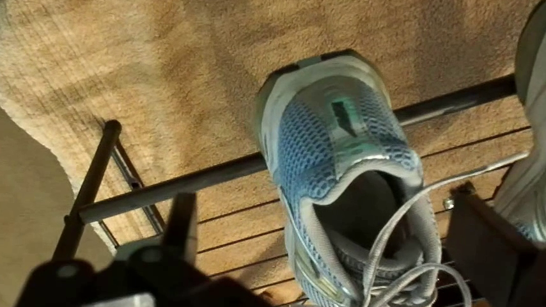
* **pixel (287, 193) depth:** 0.270 meters.
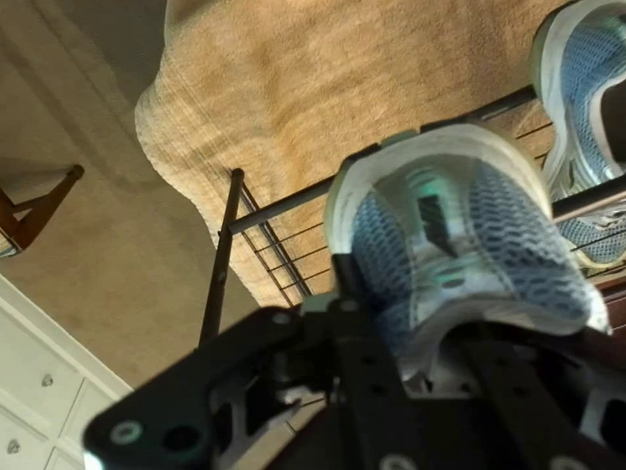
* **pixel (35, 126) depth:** 1.347 meters.
